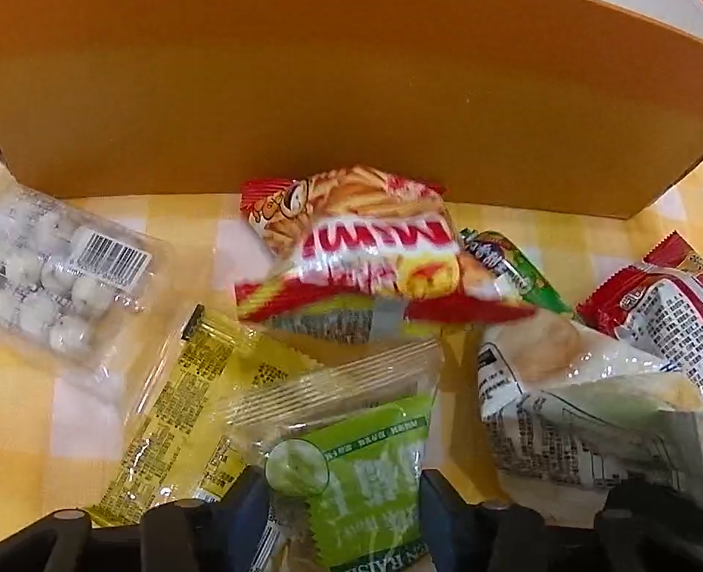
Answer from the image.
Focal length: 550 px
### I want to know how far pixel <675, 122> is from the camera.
From where the picture was taken, pixel <675, 122> is about 19.0 cm away.

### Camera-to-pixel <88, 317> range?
From where the picture was taken, pixel <88, 317> is about 17.4 cm away.

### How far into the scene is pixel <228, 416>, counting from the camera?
Pixel <228, 416> lies at roughly 16.6 cm from the camera.

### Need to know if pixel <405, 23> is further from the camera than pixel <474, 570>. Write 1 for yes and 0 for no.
1

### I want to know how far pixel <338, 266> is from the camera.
The estimated depth of pixel <338, 266> from the camera is 14.7 cm.

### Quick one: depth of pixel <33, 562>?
The range from the camera to pixel <33, 562> is 7.1 cm.

